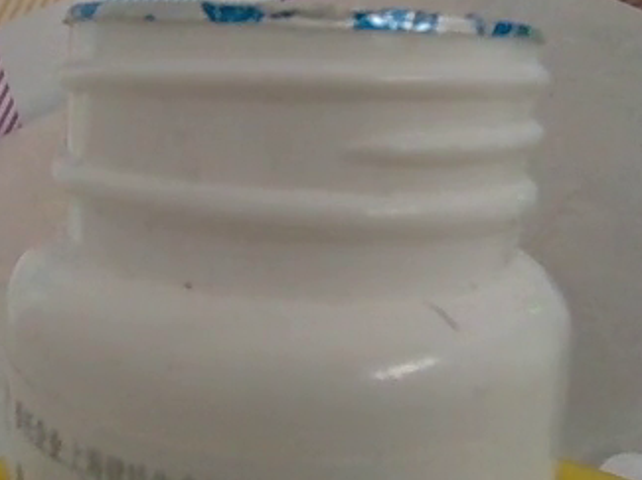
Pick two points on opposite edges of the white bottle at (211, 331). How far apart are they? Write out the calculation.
Actual span ≈ 4.1 cm
Endpoints: (12, 331), (567, 331)
Span in pixels = 567 - 12 = 555 px
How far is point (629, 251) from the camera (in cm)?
46.4
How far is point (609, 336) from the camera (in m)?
0.42
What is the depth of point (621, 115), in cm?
55.8
